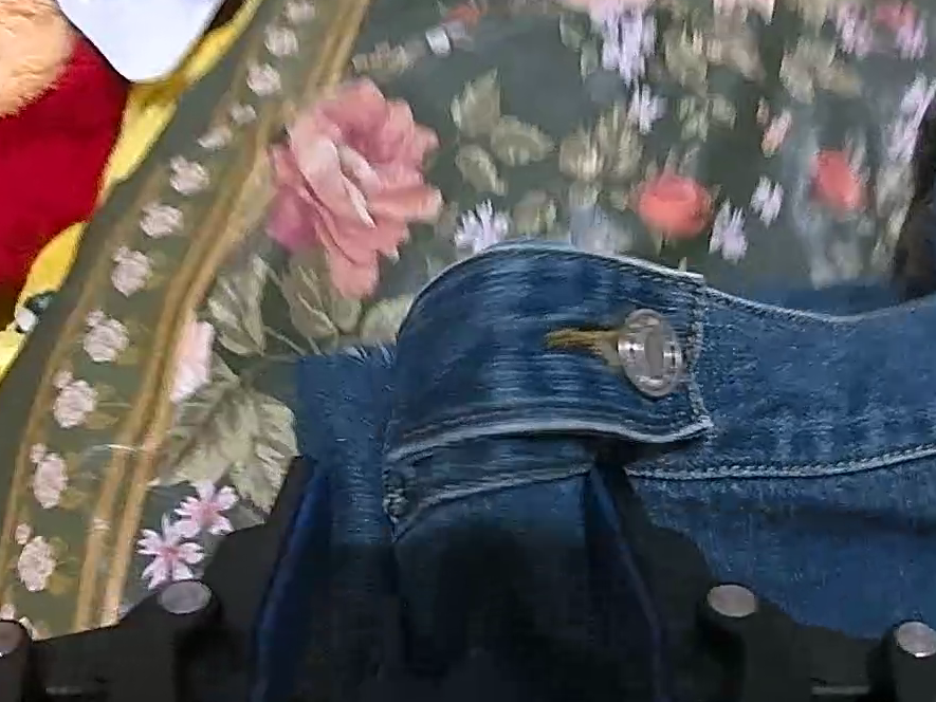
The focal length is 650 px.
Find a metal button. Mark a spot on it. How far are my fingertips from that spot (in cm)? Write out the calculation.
Where the fingertips would meet: pixel (450, 481), depth ≈ 13.1 cm
Metal button: pixel (652, 358), depth ≈ 10.7 cm
Forward = object depth - fingertip depth = 10.7 - 13.1 = -2.4 cm
Right of the fingertips ≈ 3.4 cm
Down from the fingertips ≈ -2.7 cm
Straight-line distance = √(forward² + right² + down²) = √((-2.4)² + 3.4² + (-2.7)²) = 5.0 cm
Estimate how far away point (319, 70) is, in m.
0.204
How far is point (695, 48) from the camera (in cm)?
19.3
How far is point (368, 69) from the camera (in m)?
0.179
